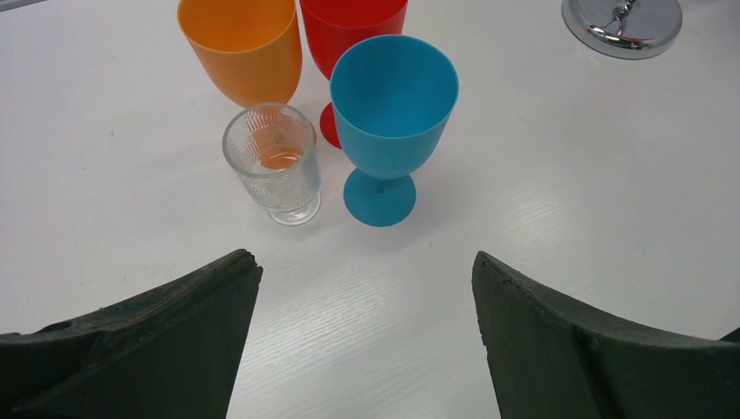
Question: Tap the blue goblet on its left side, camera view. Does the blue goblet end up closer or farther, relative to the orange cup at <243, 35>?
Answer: farther

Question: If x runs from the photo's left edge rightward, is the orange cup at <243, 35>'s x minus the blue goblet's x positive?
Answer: no

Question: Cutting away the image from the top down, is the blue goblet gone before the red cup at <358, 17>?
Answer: no

